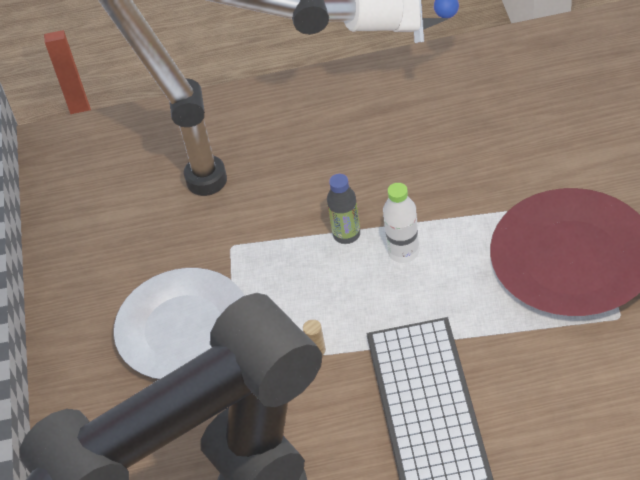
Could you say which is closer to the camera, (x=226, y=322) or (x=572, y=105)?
(x=226, y=322)

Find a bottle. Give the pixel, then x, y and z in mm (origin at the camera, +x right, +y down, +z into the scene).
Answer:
(401, 225), at (128, -23, 2102)

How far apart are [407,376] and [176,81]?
59.3cm

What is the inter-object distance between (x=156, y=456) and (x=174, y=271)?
0.337 m

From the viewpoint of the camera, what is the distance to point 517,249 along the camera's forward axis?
215.6 centimetres

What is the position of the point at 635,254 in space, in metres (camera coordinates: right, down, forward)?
(0.499, 0.023, 2.119)

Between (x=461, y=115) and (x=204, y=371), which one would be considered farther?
(x=461, y=115)

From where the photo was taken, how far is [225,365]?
1.675 meters

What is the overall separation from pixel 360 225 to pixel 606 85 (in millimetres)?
527

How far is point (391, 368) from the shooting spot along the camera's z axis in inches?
79.78

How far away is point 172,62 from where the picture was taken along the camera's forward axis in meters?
2.114

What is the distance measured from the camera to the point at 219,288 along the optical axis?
2168 mm

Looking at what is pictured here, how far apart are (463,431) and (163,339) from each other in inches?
19.92

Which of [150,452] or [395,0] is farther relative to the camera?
[395,0]

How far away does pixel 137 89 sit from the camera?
358.0 centimetres

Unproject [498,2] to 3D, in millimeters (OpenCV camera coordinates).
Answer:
(485, -646, 3640)

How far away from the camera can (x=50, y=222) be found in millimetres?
2318

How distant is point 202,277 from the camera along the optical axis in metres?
2.184
